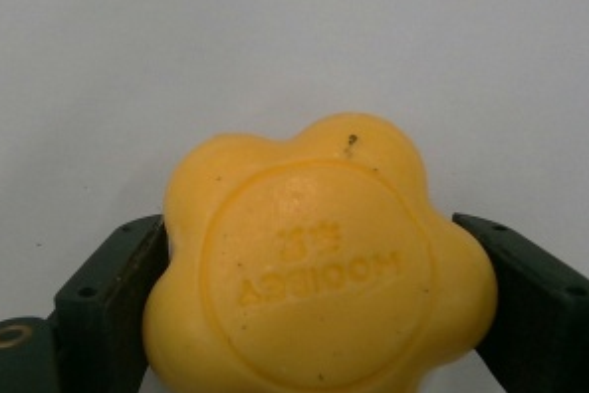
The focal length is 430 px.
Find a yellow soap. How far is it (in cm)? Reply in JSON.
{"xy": [324, 292], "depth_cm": 6.3}
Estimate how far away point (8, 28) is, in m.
0.123
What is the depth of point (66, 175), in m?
0.113
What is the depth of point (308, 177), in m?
0.065
